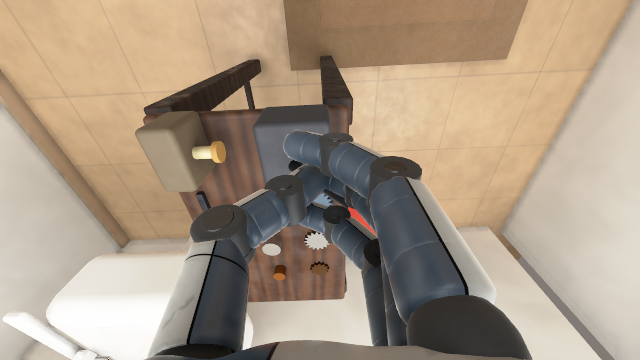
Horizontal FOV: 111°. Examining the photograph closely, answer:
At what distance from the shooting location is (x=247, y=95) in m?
1.005

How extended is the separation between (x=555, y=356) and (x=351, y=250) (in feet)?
5.589

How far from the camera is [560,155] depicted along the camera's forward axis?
52.68 inches

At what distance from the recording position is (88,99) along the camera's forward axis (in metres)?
1.222

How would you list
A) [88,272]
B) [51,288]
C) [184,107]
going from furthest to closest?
[51,288]
[88,272]
[184,107]

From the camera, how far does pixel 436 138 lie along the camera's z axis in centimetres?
136.6

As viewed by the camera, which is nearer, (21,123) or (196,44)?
(196,44)

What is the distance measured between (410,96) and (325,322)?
134.3 centimetres

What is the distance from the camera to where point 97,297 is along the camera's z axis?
0.660 meters

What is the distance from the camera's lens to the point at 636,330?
1.039 meters

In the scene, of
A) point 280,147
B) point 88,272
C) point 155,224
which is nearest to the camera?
point 280,147

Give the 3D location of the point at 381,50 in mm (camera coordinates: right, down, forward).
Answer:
(299, -629, 1089)

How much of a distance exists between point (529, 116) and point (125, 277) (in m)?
2.032

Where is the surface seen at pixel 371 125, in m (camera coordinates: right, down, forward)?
(0.303, -0.320, 1.317)

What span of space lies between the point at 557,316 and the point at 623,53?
1.356 meters

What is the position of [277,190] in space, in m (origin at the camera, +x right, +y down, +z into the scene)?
(-0.020, 0.005, 0.107)

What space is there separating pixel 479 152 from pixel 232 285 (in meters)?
1.718

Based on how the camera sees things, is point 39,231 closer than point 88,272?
No

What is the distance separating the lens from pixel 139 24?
1.036 metres

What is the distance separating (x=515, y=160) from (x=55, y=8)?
2.575 meters

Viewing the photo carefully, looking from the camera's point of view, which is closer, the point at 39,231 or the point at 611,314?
the point at 611,314

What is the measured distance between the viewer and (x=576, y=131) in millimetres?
1248

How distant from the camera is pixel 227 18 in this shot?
1026 mm
